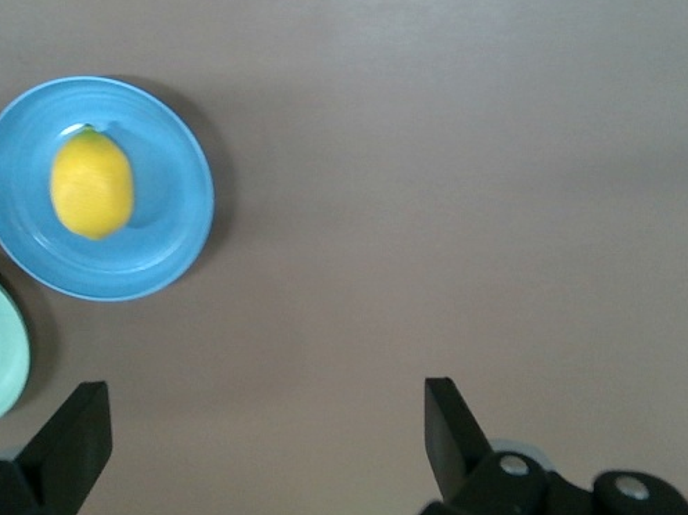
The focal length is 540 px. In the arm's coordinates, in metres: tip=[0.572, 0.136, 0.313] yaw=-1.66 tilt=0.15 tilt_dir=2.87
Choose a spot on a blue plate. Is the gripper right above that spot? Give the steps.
Blue plate: at (136, 262)
Where the gripper would land: (297, 167)
Gap right in the picture ≈ -0.146 m
Gap up in the picture ≈ -0.084 m
Picture right, in the arm's axes = (cos(yaw), sin(yaw)) = (cos(-1.66), sin(-1.66)) = (-0.089, -0.996)
Picture up, in the arm's axes = (-sin(yaw), cos(yaw)) = (0.996, -0.089)
Move = gap right · picture right + gap up · picture up = -0.146 · (-0.089, -0.996) + (-0.084) · (0.996, -0.089) = (-0.071, 0.153) m
Target = tip + move = (0.572, 0.136) + (-0.071, 0.153) = (0.501, 0.289) m
Length of the move = √((-0.071)² + 0.153²) = 0.169 m
Lined up (within 0.02 m)? 0.169 ≥ 0.02, so no
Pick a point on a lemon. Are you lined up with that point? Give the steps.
Lemon: at (93, 183)
Where the gripper would land: (297, 167)
Gap right in the picture ≈ -0.155 m
Gap up in the picture ≈ 0.003 m
Picture right, in the arm's axes = (cos(yaw), sin(yaw)) = (cos(-1.66), sin(-1.66)) = (-0.089, -0.996)
Picture up, in the arm's axes = (-sin(yaw), cos(yaw)) = (0.996, -0.089)
Move = gap right · picture right + gap up · picture up = -0.155 · (-0.089, -0.996) + 0.003 · (0.996, -0.089) = (0.017, 0.154) m
Target = tip + move = (0.572, 0.136) + (0.017, 0.154) = (0.589, 0.290) m
Length of the move = √(0.017² + 0.154²) = 0.155 m
Lined up (within 0.02 m)? 0.155 ≥ 0.02, so no
